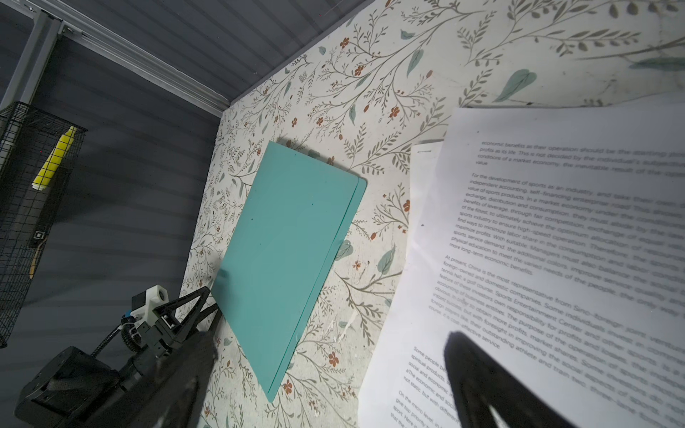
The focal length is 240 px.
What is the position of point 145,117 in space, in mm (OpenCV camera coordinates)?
(-494, -228, 642)

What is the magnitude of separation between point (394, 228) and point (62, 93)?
76.7 centimetres

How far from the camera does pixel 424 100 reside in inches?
10.48

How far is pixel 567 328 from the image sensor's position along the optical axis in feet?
0.51

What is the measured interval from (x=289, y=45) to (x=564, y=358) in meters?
0.62

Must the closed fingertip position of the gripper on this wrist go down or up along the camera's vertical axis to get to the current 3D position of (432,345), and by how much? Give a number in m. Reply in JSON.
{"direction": "down", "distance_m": 0.058}

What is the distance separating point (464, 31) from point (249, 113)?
19.07 inches

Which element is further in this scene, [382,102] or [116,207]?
[116,207]

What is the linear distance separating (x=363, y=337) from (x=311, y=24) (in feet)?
1.71

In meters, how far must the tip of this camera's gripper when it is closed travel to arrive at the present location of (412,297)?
0.15

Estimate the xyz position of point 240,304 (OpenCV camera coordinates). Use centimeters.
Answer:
(-15.3, 15.4, 41.1)

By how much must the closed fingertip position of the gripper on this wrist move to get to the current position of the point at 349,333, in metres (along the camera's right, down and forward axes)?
(0.022, 0.078, 0.169)

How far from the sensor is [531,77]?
0.20m

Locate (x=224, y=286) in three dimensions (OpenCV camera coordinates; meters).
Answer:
(-0.201, 0.138, 0.457)

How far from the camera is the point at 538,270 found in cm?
17.0

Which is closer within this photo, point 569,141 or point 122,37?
point 569,141

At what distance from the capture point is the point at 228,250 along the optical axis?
0.47m

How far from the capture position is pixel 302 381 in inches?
11.61

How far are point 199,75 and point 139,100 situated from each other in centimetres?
16.5

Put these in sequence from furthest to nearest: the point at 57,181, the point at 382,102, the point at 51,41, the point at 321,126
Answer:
the point at 51,41 > the point at 57,181 > the point at 321,126 > the point at 382,102

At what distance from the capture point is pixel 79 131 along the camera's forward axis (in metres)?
0.45

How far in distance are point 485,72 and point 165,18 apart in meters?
0.63

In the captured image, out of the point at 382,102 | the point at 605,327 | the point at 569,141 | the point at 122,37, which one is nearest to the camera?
the point at 605,327

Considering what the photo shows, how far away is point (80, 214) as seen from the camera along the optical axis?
54.8 cm

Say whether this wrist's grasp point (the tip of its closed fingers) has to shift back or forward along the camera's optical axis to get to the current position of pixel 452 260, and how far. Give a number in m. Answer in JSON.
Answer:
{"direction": "forward", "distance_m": 0.114}

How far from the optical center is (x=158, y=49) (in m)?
0.60

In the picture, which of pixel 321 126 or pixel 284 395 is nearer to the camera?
pixel 284 395
